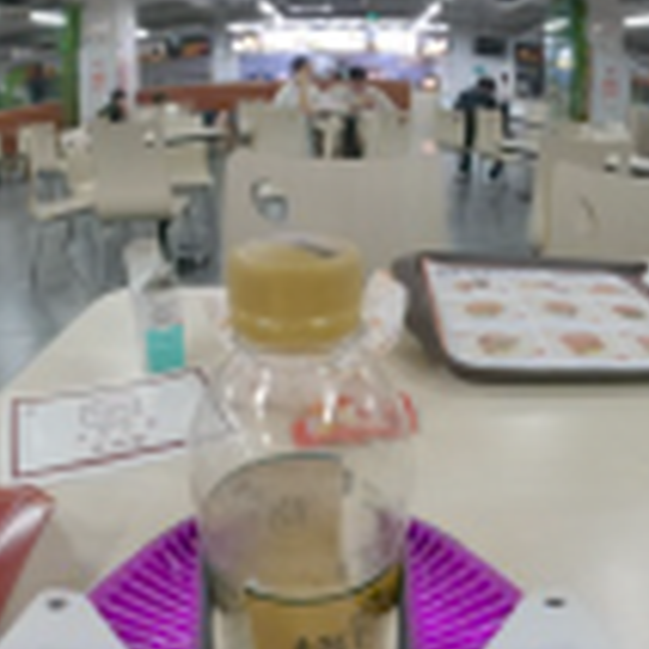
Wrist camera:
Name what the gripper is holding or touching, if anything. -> A clear plastic bottle with a yellowish cap.
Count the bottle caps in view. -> There is one bottle cap in view.
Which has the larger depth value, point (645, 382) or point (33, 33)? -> point (33, 33)
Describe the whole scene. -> A clear bottle with a yellowish cap stands out in front of a pale table in what looks like a cafeteria or food court. On the table are a dark tray lined with a printed sheet, a white card with a dark red border, and a small white and teal item. Pale chairs, more tables and a few seated people fill the blurry background, with a brightly lit counter at the far end.
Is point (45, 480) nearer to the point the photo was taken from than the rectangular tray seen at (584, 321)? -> yes
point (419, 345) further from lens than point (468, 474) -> yes
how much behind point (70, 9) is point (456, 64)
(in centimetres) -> 128.8 centimetres
